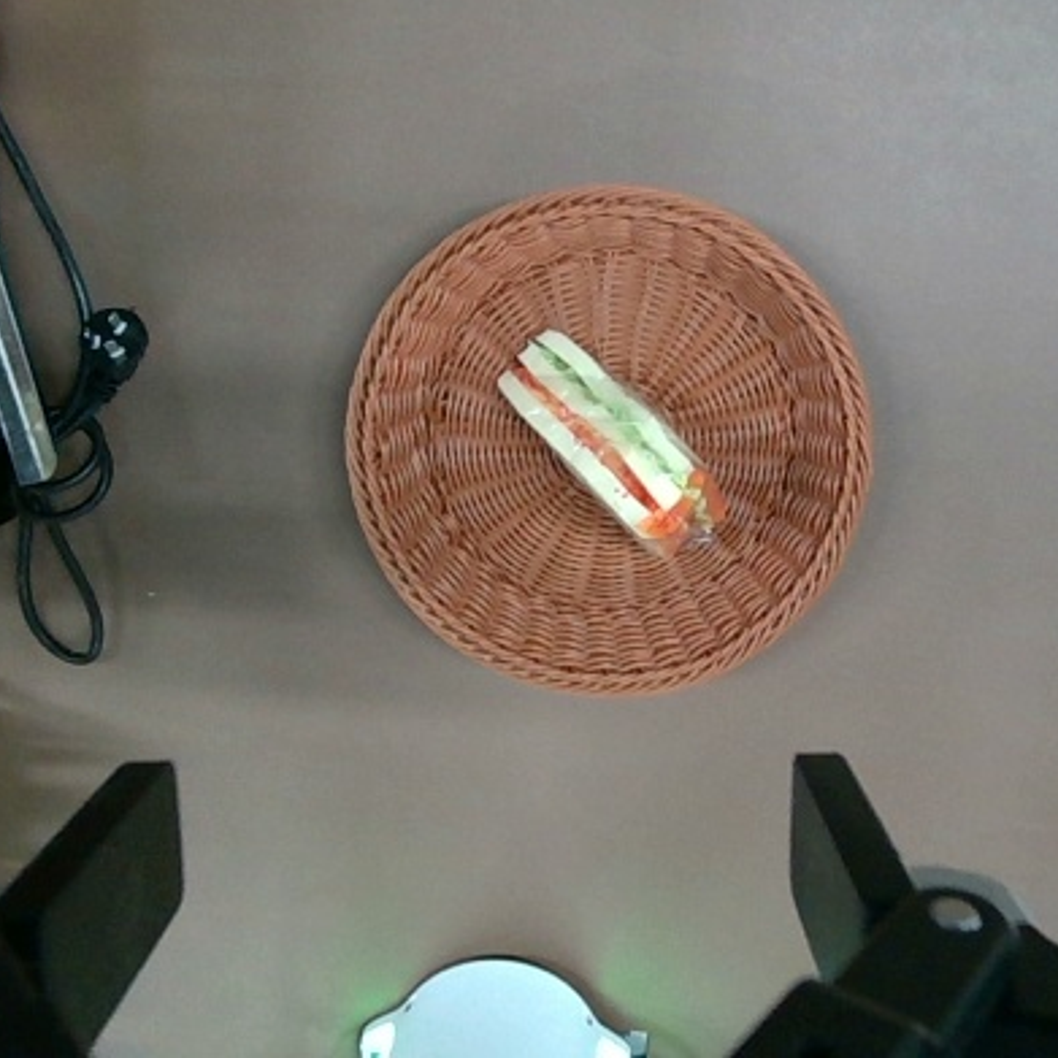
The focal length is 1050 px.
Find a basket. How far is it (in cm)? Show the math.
Pixel: (664, 285)
Opposite edges: (347, 441), (869, 441)
Size in the image = 869 - 347 = 522 px
Physical size ≈ 29.2 cm
Distance from the camera = focal length × physical size / size in the image = 1050 × 29.2 / 522 = 58.7 cm
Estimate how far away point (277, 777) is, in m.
0.696
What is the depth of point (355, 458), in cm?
59.0
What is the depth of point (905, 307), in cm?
62.5
